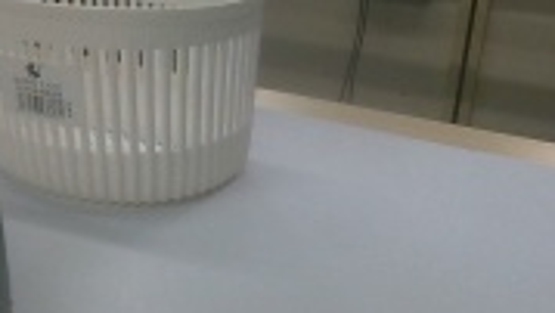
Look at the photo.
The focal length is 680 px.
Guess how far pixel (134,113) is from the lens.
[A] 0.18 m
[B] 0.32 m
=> B
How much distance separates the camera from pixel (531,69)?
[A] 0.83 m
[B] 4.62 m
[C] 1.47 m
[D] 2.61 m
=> C
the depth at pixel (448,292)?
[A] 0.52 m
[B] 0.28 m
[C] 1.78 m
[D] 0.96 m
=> B
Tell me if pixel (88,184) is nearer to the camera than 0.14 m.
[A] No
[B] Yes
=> A
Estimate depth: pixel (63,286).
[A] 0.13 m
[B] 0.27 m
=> B
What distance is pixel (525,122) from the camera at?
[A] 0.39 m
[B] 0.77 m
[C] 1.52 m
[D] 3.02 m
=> C
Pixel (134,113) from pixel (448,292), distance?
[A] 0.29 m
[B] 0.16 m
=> B
